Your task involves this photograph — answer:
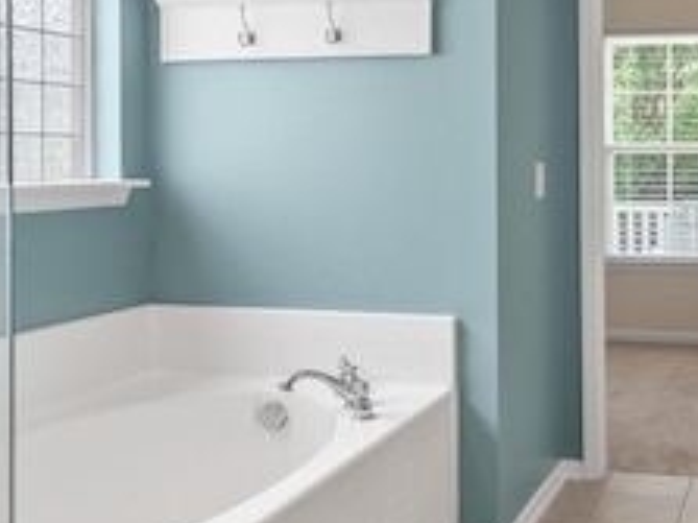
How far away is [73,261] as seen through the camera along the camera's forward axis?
3111 millimetres

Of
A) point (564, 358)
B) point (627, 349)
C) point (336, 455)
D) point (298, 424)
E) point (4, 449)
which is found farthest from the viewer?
point (627, 349)

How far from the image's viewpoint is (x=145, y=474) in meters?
2.97

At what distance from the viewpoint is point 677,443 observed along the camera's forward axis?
4.04 metres

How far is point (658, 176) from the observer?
20.0 feet

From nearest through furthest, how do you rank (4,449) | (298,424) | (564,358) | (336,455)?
(4,449) < (336,455) < (298,424) < (564,358)

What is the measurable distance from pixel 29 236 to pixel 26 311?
0.21m

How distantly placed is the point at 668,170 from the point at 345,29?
3.73 meters

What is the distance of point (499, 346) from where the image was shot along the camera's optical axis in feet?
9.56

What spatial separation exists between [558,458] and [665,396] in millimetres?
1458

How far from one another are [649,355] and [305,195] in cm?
345

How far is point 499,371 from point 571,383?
849 millimetres

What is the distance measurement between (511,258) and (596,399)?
0.96 metres

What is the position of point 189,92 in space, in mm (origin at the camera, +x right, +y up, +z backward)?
(-493, 560, -3268)

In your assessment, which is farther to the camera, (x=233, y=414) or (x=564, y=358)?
(x=564, y=358)

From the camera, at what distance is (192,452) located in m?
3.02

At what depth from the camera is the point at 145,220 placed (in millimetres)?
3353

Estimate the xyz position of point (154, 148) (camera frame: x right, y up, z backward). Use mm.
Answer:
(-608, 383, -3349)

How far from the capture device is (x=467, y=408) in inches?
117

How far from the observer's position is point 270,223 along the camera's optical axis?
3190 mm

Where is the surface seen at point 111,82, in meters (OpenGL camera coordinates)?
(-0.72, 0.58, -3.24)
